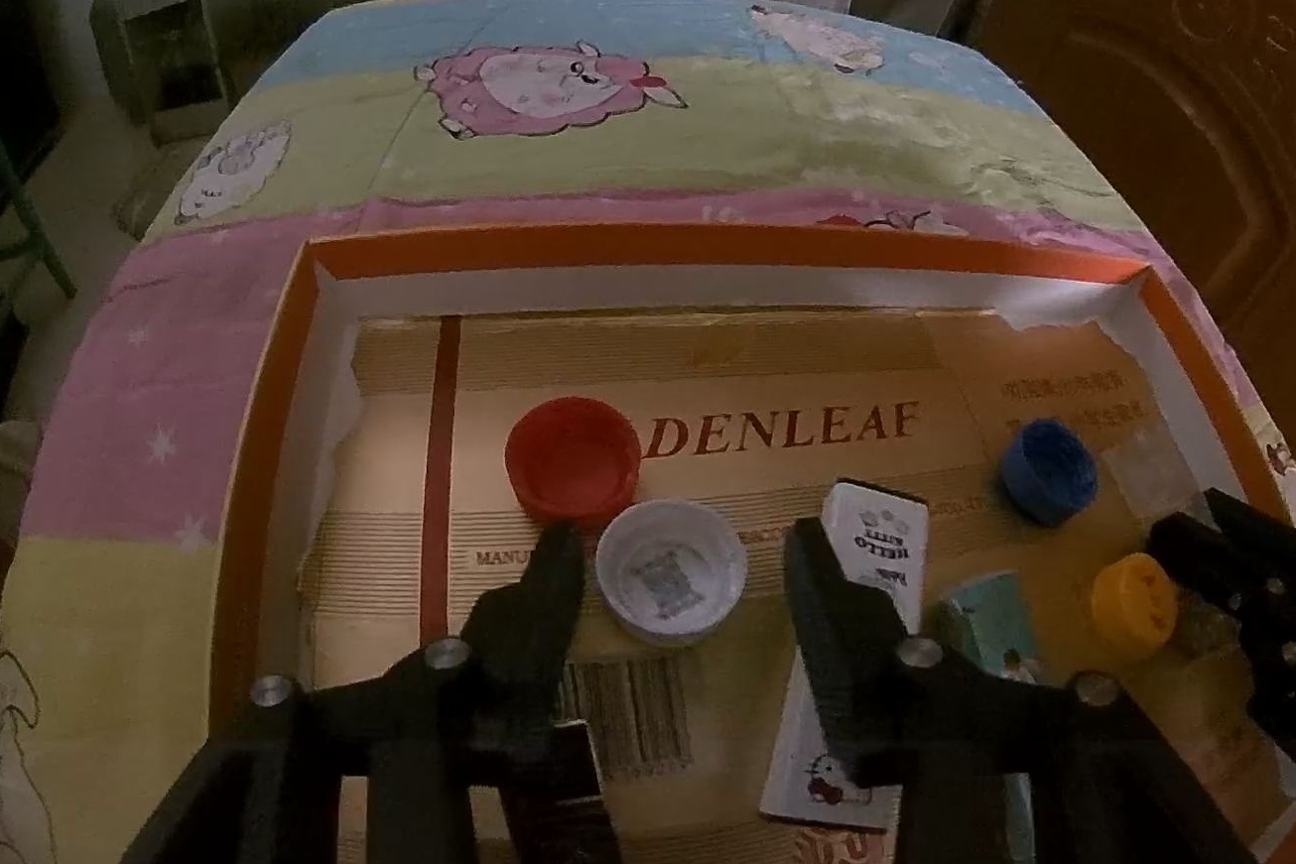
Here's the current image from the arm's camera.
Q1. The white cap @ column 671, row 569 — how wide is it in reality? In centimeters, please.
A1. I'd say 3.0 centimeters.

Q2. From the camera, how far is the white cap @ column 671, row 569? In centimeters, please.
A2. Estimated at 12.1 centimeters.

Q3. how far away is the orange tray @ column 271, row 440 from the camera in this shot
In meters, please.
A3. I'd estimate 0.111 meters.

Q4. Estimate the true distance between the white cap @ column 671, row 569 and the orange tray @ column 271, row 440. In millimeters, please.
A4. Somewhere around 92 millimeters.

